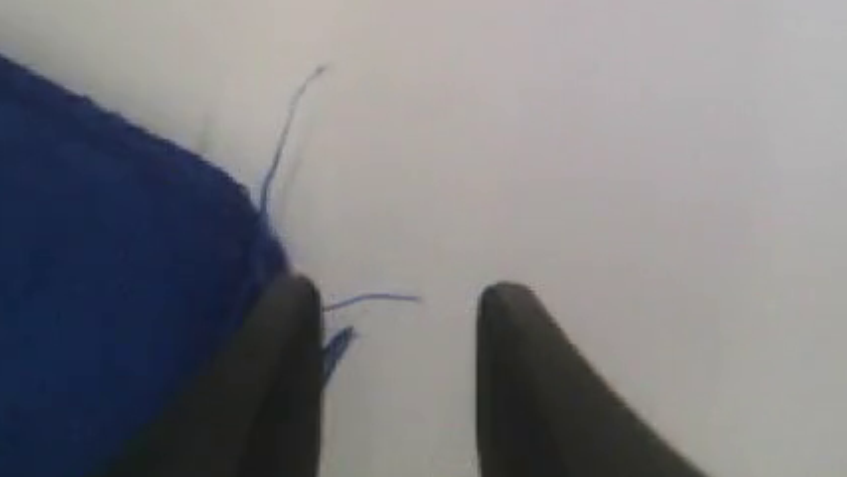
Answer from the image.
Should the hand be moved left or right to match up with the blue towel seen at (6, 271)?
My answer: left.
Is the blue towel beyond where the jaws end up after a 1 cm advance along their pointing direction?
Yes
